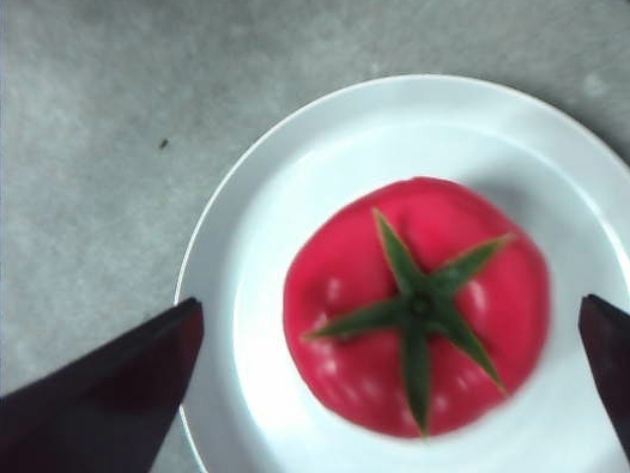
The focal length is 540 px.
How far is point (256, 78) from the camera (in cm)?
24.5
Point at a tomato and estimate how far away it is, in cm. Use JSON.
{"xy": [340, 276], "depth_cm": 15.3}
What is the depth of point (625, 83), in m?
0.206
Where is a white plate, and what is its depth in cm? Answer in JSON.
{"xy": [479, 134], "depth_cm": 21.0}
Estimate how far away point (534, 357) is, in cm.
14.8
